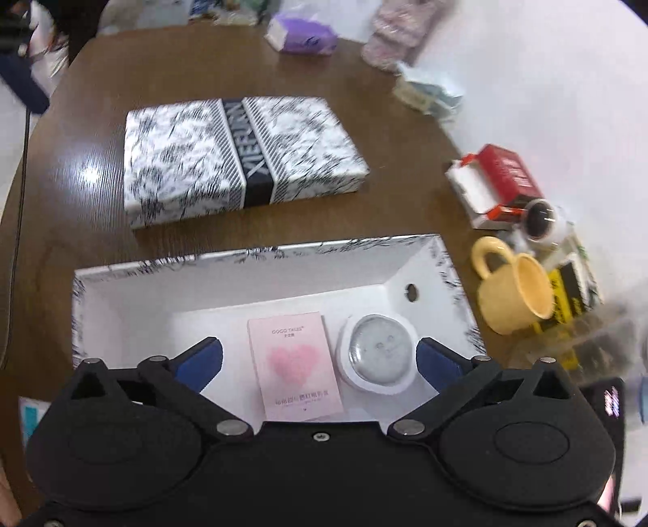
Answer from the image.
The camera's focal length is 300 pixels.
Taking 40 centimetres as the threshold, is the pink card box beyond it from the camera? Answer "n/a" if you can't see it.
no
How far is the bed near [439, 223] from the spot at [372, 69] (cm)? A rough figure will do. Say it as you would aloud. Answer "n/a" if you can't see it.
n/a
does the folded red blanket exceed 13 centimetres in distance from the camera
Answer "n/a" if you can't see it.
n/a
